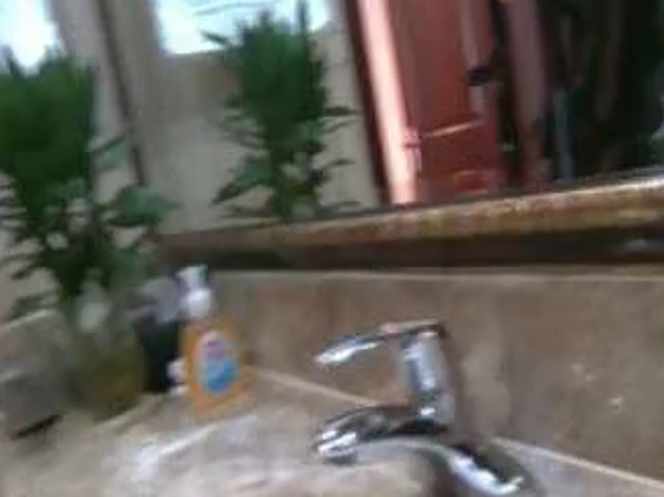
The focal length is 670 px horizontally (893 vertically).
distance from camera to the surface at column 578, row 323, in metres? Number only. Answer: 0.516
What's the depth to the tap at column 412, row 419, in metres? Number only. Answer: 0.533
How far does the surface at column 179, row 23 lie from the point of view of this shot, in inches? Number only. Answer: 60.3
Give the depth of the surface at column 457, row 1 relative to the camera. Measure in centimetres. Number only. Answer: 234.7
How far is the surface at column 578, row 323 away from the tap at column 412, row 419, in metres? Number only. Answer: 0.147
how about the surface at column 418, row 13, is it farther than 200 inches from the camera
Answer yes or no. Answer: no
